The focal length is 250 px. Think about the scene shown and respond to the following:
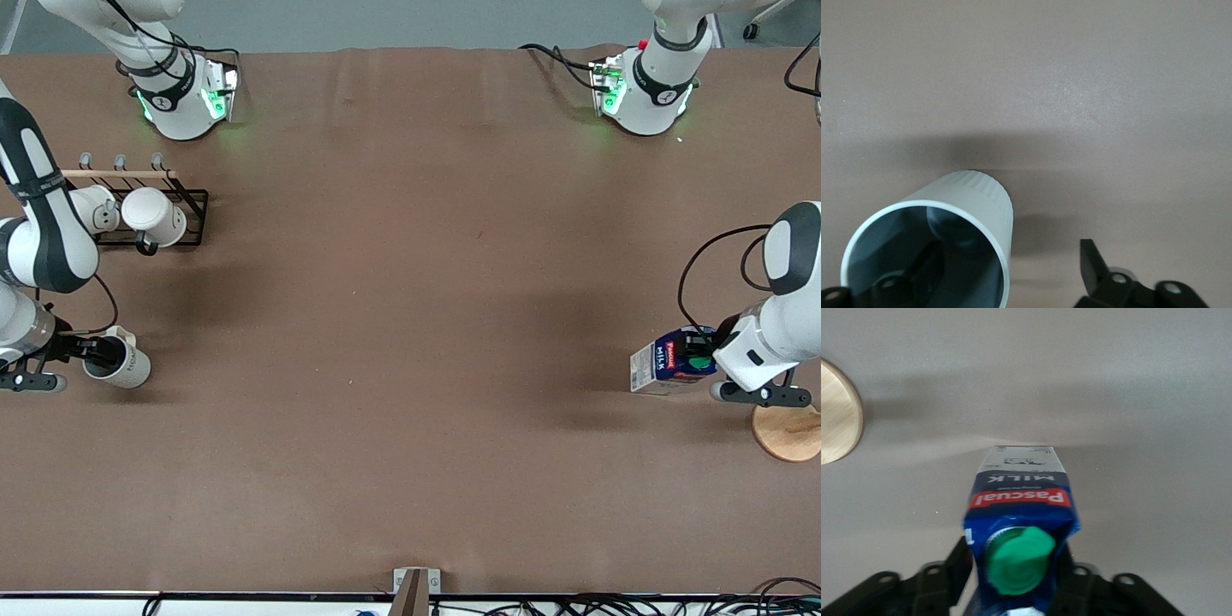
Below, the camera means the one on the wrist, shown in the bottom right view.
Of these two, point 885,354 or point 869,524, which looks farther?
point 869,524

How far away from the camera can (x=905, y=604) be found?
10.4 cm

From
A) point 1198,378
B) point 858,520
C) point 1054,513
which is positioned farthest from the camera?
point 858,520

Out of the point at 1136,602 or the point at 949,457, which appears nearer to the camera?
the point at 1136,602

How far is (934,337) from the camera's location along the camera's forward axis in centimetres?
26.9

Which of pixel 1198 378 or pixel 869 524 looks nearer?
pixel 1198 378

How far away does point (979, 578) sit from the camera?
0.128 meters

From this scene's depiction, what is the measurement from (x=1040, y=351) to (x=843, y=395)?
0.733 feet

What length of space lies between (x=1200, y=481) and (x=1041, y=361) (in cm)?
26.3

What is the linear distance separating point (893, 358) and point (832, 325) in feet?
0.216

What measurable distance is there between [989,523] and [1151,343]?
28.2 centimetres

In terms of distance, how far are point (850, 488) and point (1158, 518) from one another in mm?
408

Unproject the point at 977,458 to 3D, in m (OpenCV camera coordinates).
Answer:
(-0.063, -0.008, 0.308)

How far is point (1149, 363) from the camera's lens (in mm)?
288

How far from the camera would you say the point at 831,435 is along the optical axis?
282mm

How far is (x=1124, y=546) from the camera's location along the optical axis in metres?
0.353

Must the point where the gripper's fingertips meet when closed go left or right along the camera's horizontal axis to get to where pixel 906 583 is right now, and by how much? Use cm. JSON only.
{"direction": "left", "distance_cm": 4.7}

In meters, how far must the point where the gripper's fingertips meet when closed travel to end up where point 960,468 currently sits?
0.174

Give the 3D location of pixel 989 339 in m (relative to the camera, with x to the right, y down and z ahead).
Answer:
(-0.043, -0.138, 0.273)

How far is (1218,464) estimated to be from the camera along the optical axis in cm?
32.7

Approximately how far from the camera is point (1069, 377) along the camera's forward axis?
0.288 metres

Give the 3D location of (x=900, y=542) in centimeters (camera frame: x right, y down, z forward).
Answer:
(-17.3, 10.4, 33.3)

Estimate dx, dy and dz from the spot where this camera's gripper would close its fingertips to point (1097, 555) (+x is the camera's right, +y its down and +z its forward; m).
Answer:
(0.108, 0.067, 0.190)

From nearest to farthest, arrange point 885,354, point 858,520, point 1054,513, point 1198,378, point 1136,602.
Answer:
1. point 1136,602
2. point 1054,513
3. point 885,354
4. point 1198,378
5. point 858,520

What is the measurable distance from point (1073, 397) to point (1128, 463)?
113 millimetres

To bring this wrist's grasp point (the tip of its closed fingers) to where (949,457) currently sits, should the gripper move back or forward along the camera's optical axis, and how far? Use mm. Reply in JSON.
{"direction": "forward", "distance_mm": 141}

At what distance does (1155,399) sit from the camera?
0.984 ft
